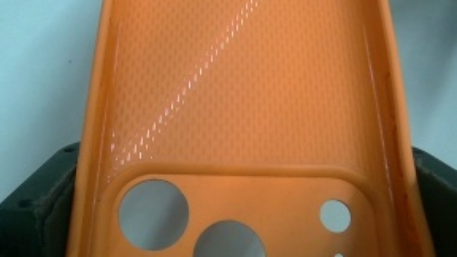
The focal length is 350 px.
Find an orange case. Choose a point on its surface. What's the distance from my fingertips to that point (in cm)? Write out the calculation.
Where the fingertips would meet: pixel (235, 159), depth ≈ 11.4 cm
Orange case: pixel (246, 102), depth ≈ 8.8 cm
Ahead = object depth - fingertip depth = 8.8 - 11.4 = -2.6 cm
Right of the fingertips ≈ 0.1 cm
Down from the fingertips ≈ -1.6 cm
Straight-line distance = sqrt(ahead^2 + right^2 + down^2) = sqrt((-2.6)^2 + 0.1^2 + (-1.6)^2) = 3.1 cm
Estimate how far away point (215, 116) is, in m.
0.086
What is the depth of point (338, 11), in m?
0.098
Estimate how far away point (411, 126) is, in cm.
17.2
